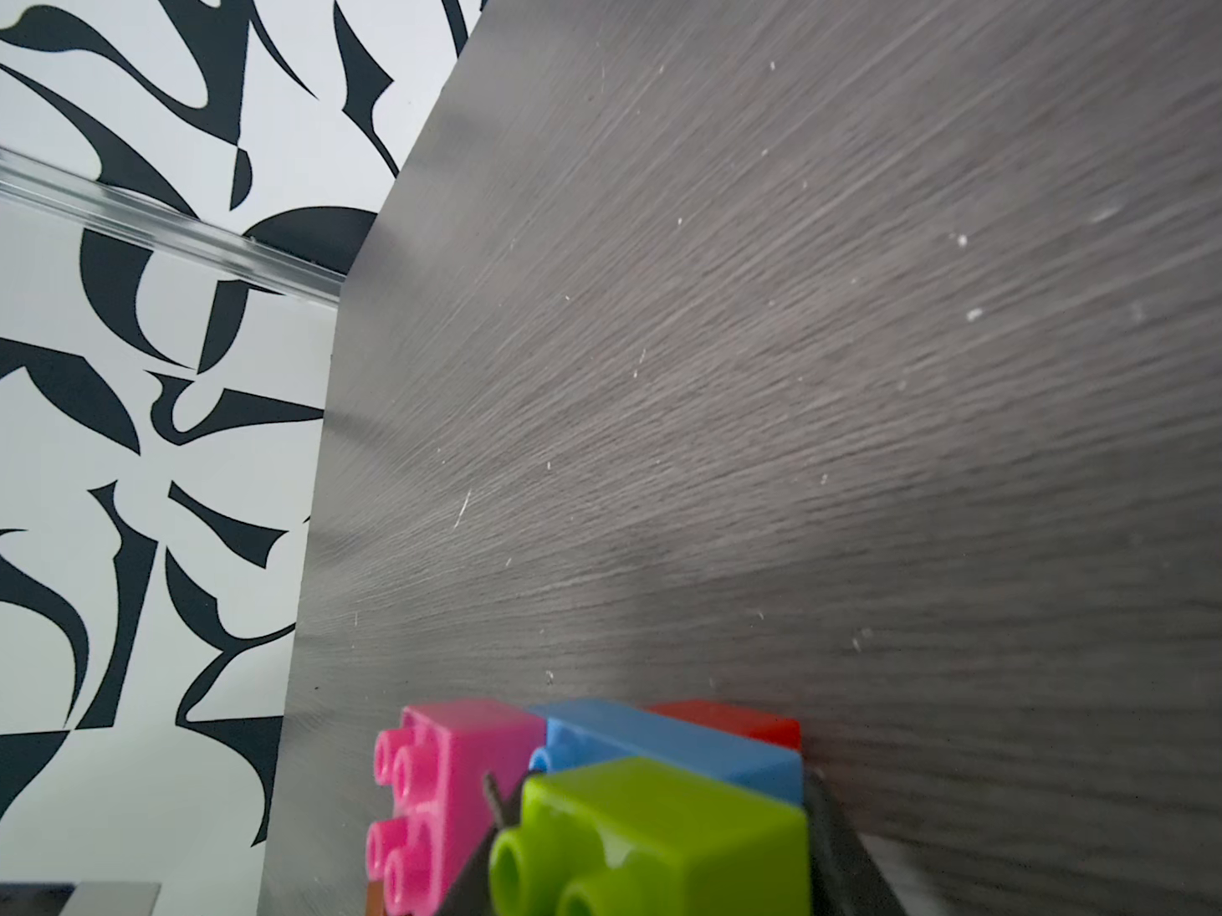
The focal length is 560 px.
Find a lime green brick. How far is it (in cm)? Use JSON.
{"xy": [651, 862], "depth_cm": 5.8}
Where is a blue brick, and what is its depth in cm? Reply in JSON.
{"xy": [595, 729], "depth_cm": 9.6}
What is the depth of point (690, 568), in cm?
14.7
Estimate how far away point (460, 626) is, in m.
0.263
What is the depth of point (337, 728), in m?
0.427
